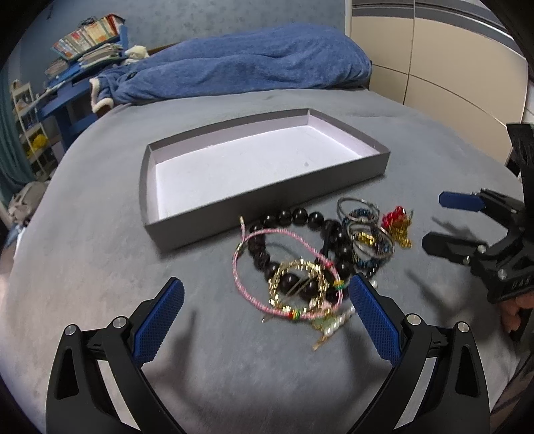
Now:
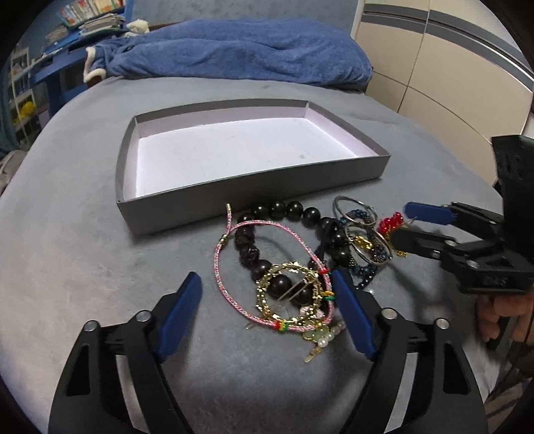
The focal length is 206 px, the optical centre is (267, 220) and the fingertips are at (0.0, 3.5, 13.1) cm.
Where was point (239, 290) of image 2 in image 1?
[254, 289]
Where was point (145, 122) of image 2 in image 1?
[159, 148]
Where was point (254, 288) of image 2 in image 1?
[267, 287]
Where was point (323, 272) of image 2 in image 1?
[328, 267]
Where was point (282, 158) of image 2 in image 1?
[287, 168]
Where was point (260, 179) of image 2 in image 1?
[267, 191]
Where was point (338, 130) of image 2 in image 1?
[340, 132]
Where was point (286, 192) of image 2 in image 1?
[292, 200]
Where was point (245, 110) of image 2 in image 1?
[251, 126]
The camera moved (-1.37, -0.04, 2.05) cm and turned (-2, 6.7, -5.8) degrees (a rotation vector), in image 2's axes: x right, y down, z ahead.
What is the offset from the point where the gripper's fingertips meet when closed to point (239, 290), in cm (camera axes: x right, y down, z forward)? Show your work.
Match in image 1: (254, 289)
Lens distortion: small
Without the rotation = (254, 289) rotated by (2, -6.7, 5.8) degrees = (223, 279)
Disparity in x = 223 − 239 = -16 px
Pixels from centre = 223 − 267 = -44 px
Depth = (focal length × move right − pixels from centre × move ahead) / disparity = (206 × (-1.37) − (-44) × 2.05) / (-16) = (-282.22 − (-90.2)) / (-16) = -192.02 / (-16) = 12.0 cm
Right of the camera ≈ -1.7 cm
Down from the camera ≈ 4.3 cm
From the fingertips = (right, down, depth) − fingertips = (-1.7, 4.3, 12.0) − (0.0, 3.5, 13.1) = (-1.7, 0.8, -1.1) cm
If I closed now, would that point be between the fingertips? yes
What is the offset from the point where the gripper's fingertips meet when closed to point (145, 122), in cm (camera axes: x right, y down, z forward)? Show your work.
Match in image 1: (159, 148)
Lens distortion: too large to triangulate
Depth by eye ≈ 22.1 cm
Right of the camera ≈ -16.5 cm
Down from the camera ≈ -13.4 cm
From the fingertips = (right, down, depth) − fingertips = (-16.5, -13.4, 22.1) − (0.0, 3.5, 13.1) = (-16.5, -16.9, 9.0) cm
If I closed now, would that point be between the fingertips? no
